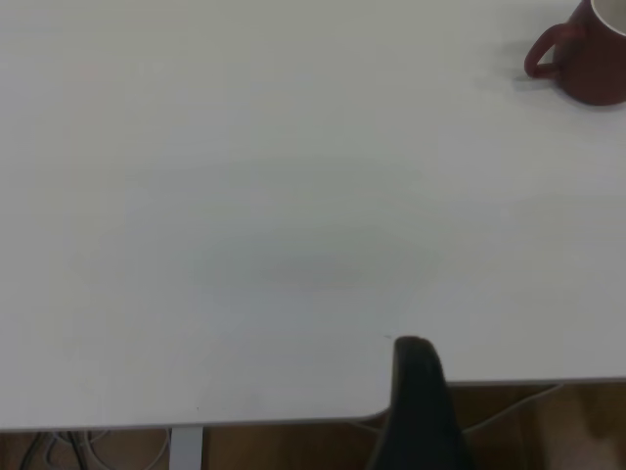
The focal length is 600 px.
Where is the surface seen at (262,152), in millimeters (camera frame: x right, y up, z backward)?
(-53, 83, -553)

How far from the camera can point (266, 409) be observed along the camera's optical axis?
0.456 m

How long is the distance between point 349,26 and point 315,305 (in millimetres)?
304

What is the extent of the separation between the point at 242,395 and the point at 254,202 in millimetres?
168

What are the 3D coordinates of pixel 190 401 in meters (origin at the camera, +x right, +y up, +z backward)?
(-0.098, -0.121, -0.457)

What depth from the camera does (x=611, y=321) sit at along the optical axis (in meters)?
0.491

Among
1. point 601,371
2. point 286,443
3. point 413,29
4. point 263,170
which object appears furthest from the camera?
point 286,443

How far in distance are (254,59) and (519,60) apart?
26.5 cm

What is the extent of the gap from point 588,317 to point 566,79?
232 mm

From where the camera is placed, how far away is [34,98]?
0.573 m

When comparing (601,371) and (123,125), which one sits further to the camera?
(123,125)

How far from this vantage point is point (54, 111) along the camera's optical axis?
567 millimetres

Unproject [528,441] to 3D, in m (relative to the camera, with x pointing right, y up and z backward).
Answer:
(0.420, -0.400, -1.215)

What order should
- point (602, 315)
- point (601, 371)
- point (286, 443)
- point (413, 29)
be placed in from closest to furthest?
point (601, 371) → point (602, 315) → point (413, 29) → point (286, 443)

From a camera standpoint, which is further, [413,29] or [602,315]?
[413,29]

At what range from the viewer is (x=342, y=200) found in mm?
534

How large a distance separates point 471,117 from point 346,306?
22.7cm

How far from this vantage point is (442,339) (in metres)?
0.482

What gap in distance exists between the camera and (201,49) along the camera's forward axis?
60.3cm

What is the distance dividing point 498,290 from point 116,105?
0.387 m

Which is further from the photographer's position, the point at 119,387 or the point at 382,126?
the point at 382,126

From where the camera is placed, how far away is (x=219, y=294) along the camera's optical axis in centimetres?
49.4

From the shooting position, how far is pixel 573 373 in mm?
473
